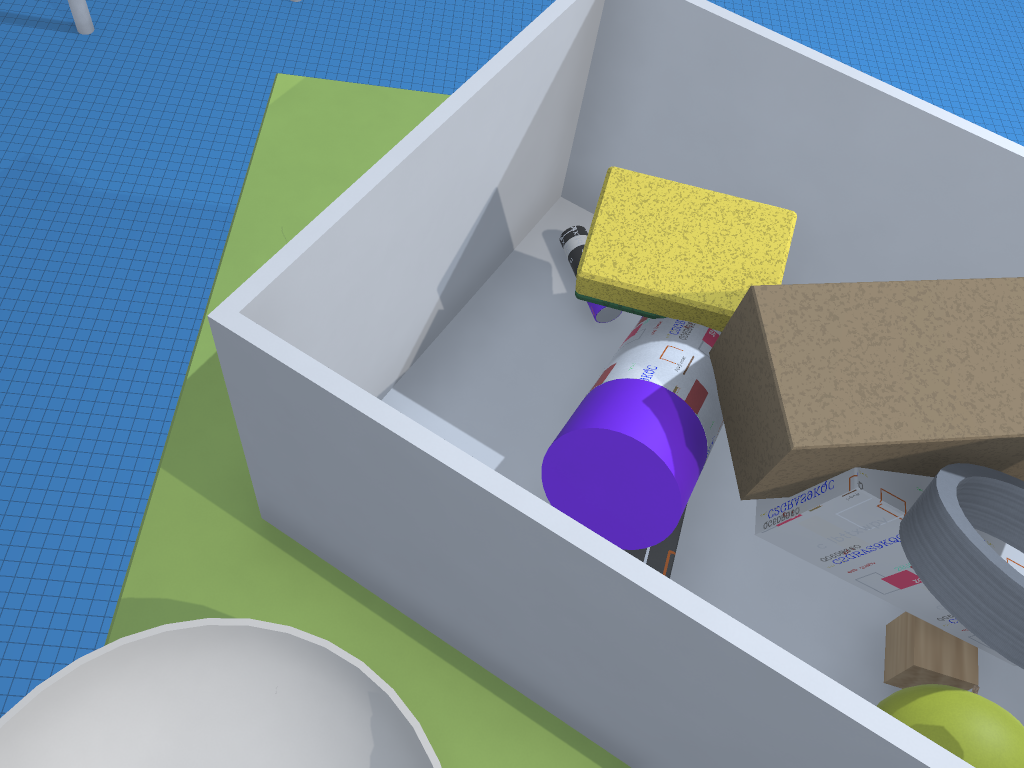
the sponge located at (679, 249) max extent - 8.9 centimetres
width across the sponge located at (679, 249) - 6.2 centimetres
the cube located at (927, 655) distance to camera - 42.7 centimetres
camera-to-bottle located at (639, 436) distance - 34.9 centimetres
